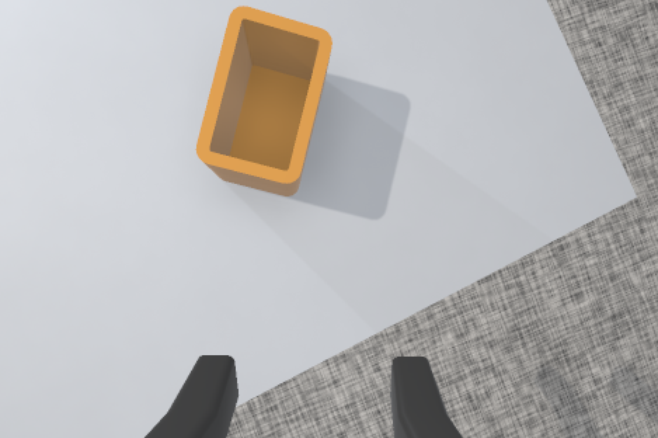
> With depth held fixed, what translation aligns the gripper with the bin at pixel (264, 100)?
Left 5.7 centimetres, up 2.3 centimetres.
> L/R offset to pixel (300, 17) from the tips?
Left 3.0 centimetres.
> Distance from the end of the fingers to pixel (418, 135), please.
29.2 centimetres.
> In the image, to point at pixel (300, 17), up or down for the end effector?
Up.
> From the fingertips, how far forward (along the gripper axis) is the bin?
28.0 centimetres.
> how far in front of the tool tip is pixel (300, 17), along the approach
31.5 centimetres.
